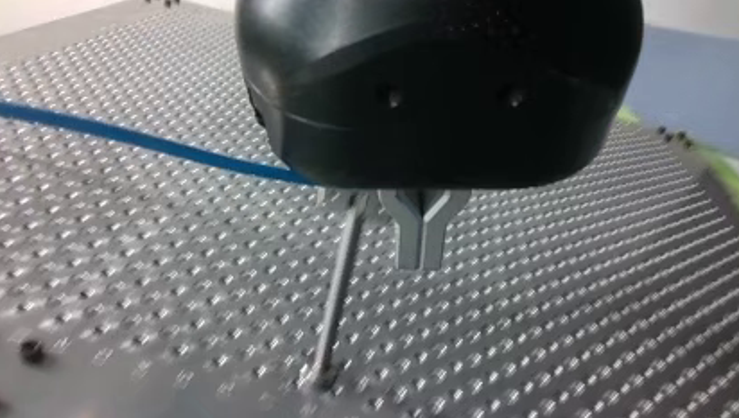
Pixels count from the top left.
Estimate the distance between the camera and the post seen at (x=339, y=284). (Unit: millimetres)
About 244 mm.
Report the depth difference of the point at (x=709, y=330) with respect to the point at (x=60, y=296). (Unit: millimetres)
About 102 mm.
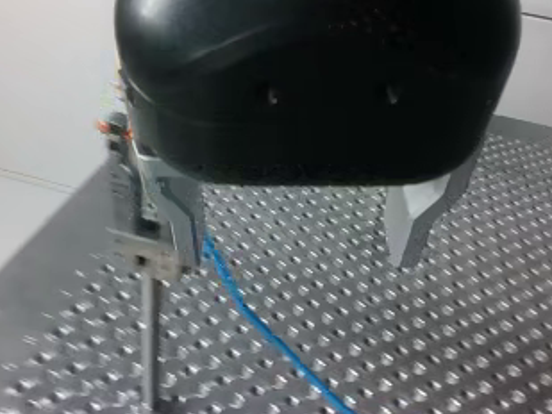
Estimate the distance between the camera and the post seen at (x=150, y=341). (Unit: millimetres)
About 250 mm.
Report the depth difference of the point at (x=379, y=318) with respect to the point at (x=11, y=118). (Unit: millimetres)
About -1089 mm.
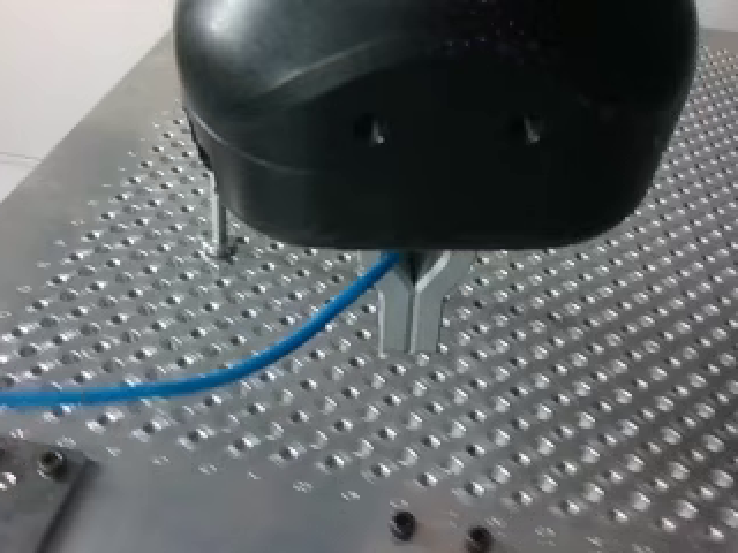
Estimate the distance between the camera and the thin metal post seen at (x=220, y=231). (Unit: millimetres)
About 388 mm.
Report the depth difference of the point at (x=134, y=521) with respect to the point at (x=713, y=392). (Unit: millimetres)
About -88 mm.
